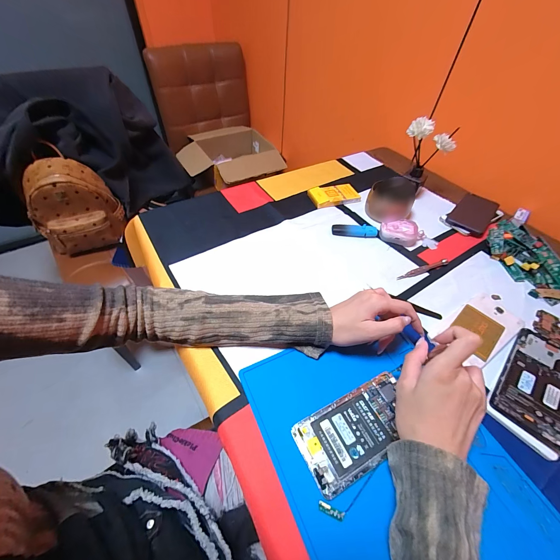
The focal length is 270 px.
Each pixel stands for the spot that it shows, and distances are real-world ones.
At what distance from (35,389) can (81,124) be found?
93.5cm

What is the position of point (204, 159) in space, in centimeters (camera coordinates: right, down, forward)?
(-28.6, -45.9, 102.3)

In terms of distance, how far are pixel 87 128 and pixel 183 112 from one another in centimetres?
49.5

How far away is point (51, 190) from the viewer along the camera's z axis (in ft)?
2.27

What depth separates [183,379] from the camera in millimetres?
1096

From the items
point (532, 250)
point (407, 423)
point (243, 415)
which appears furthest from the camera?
point (532, 250)

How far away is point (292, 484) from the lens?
262 mm

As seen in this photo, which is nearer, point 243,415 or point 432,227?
point 243,415

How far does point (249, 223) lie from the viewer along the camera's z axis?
0.52 meters

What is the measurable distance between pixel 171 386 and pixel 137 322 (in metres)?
0.90

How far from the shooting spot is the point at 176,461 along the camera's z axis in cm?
40.6

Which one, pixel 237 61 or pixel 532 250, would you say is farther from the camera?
pixel 237 61

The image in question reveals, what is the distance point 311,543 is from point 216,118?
4.613 ft

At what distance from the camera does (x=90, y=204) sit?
764 mm

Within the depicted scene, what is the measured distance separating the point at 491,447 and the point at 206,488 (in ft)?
1.21

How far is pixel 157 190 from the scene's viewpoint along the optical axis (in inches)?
39.44

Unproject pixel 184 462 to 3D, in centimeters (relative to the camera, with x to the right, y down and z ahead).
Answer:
(-14.4, 27.6, 40.7)

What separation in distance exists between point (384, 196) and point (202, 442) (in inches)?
22.14

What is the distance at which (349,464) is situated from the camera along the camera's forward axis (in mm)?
272

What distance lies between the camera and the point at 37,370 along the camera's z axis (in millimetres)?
1012

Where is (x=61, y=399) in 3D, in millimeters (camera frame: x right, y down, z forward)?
(-812, 443, 999)

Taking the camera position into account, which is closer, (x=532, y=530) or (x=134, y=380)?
(x=532, y=530)

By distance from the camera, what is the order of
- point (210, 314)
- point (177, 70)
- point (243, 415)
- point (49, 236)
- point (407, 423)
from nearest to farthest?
point (407, 423) → point (243, 415) → point (210, 314) → point (49, 236) → point (177, 70)
